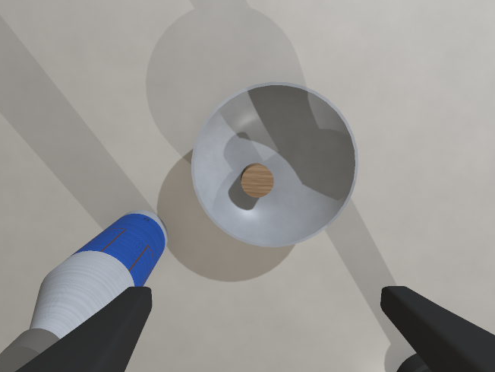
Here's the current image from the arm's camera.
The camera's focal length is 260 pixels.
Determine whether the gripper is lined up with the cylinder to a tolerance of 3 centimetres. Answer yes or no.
Yes
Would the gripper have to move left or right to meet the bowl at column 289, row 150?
Right
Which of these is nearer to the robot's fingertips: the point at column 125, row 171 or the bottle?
The bottle
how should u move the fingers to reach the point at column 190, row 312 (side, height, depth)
Left 6.4 centimetres / down 18.0 centimetres / forward 23.8 centimetres
